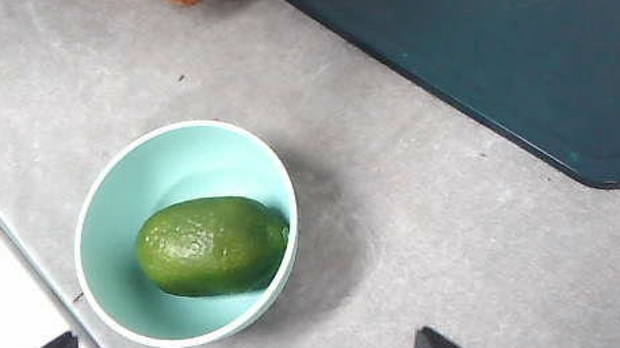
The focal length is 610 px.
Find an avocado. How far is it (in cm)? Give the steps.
Location: (211, 245)
Endpoints: (209, 198), (214, 296)
Size in the image = sqrt((214 - 209)**2 + (296 - 198)**2) = 98 px
Real size ~ 5.1 cm
Distance from the camera = focal length * real size / size in the image = 610 * 5.1 / 98 = 31.7 cm
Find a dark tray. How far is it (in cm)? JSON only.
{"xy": [508, 29], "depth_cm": 34.8}
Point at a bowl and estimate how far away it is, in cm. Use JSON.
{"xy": [117, 206], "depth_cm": 34.0}
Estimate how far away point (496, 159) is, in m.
0.33
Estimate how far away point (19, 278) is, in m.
0.39
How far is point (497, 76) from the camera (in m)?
0.34
